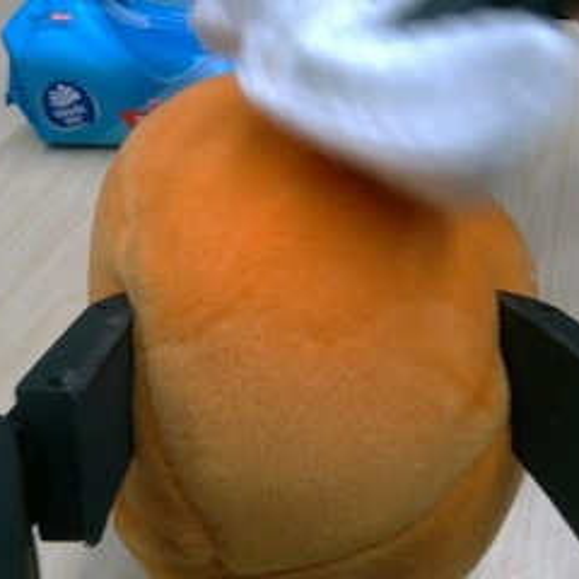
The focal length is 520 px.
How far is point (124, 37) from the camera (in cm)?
26.7
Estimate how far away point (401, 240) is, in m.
0.08
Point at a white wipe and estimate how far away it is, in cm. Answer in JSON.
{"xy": [430, 97], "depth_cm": 5.9}
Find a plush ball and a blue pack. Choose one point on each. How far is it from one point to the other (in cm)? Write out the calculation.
Plush ball: at (324, 466), depth: about 7.1 cm
Blue pack: at (109, 54), depth: about 26.5 cm
Offset across the image: about 16.9 cm
Depth offset = 26.5 - 7.1 = 19.4 cm
Total distance = sqrt(offset across the image^2 + depth offset^2) = sqrt(16.9^2 + 19.4^2) = 25.7 cm
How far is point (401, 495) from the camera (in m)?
0.07
